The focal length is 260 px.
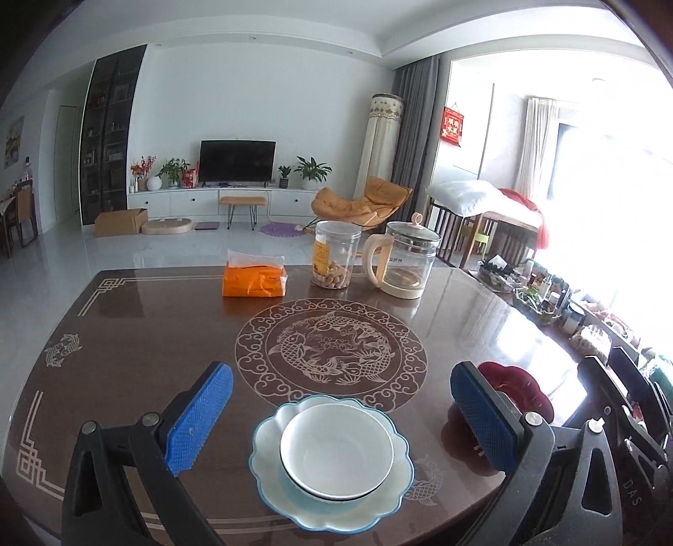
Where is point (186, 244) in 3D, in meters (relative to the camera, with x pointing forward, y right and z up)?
(2.035, -1.394, 0.409)

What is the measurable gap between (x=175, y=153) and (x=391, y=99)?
253.7 cm

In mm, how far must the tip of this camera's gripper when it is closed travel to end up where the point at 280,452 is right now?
154

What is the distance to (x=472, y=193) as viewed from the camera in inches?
72.68

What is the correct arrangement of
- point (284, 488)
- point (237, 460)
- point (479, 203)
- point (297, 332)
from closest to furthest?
point (284, 488)
point (237, 460)
point (297, 332)
point (479, 203)

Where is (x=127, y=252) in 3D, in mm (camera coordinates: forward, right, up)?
(1720, -1909, 328)

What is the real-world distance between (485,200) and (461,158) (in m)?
0.962

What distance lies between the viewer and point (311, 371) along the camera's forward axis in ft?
1.357

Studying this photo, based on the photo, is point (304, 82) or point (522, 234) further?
point (522, 234)

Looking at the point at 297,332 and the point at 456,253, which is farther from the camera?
the point at 456,253

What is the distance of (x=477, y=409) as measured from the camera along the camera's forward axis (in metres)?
0.081

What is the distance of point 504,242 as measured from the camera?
3001 millimetres

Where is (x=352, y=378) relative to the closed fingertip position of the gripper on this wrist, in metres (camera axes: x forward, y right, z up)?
(0.283, 0.020, -0.114)

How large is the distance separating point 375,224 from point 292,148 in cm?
142.6

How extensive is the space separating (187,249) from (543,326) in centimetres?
246.9

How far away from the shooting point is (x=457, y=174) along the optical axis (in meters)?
2.506

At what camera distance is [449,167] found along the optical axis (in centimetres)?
243.1

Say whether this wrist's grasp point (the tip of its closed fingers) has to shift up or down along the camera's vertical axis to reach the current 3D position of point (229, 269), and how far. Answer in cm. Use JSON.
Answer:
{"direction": "up", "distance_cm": 8.1}

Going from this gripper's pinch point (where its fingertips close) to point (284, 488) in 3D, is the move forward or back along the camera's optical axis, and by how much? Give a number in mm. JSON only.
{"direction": "forward", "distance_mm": 65}

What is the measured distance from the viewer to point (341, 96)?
8.173ft

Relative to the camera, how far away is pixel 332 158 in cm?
284.2

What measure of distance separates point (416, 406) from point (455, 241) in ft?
7.373

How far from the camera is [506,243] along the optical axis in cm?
298.1

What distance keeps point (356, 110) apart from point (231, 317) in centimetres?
312.7

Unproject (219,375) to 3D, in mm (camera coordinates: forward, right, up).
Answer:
(95, -50, -36)

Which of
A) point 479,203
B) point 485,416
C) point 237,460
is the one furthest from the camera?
point 479,203

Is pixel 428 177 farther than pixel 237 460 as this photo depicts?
Yes
